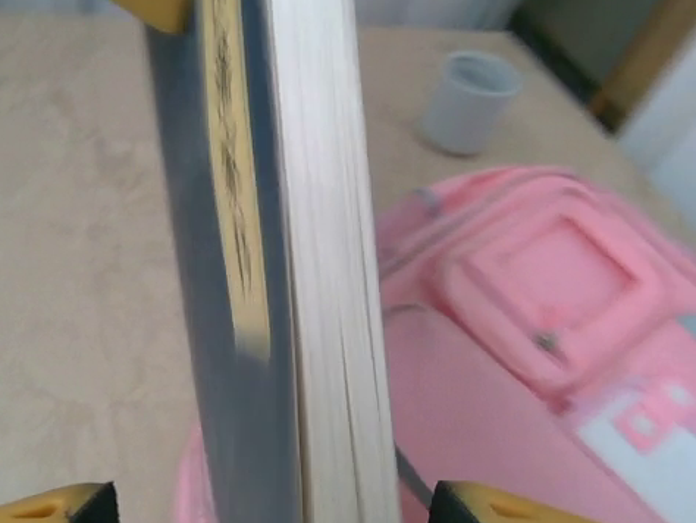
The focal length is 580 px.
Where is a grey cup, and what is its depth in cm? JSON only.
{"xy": [472, 99], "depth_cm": 52.0}
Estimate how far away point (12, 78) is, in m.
0.533
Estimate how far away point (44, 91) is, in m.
0.528
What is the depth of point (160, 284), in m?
0.411
